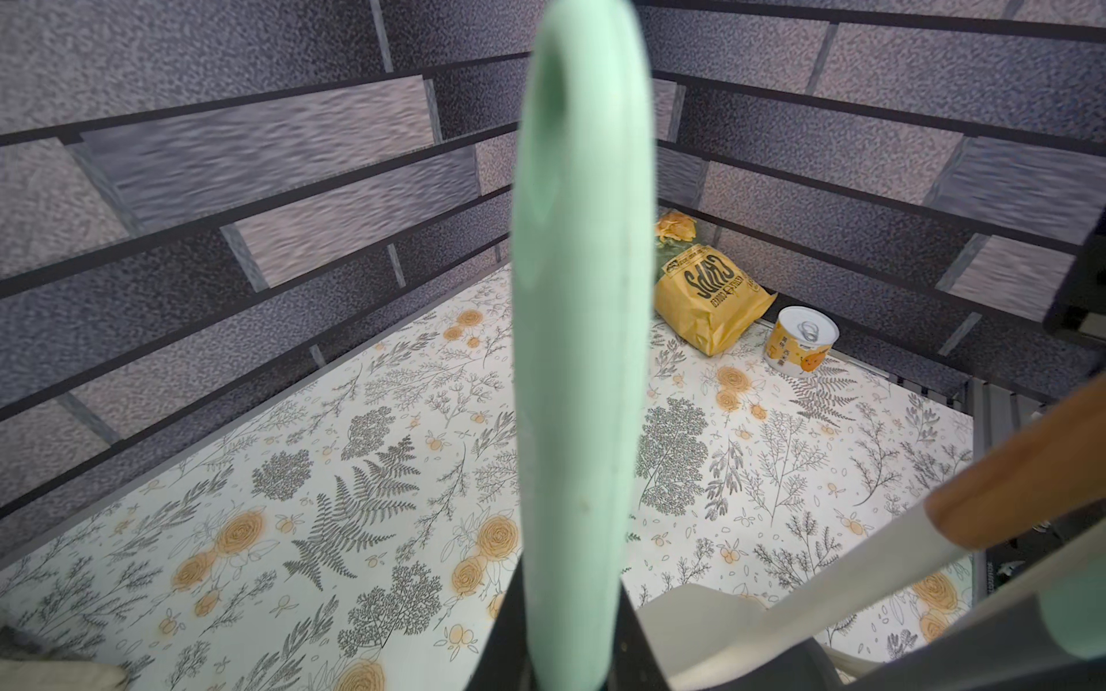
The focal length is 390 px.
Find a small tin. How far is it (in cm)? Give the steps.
Location: (804, 334)
Edge pixels: (784, 373), (815, 311)
Apparent span = sqrt((815 - 784)**2 + (373 - 311)**2) = 69 px
Actual span ~ 9.2 cm
Distance = focal length * actual span / apparent span = 390 * 9.2 / 69 = 52.0 cm
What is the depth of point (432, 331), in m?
0.595
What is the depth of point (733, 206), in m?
0.649
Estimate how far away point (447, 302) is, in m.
0.649
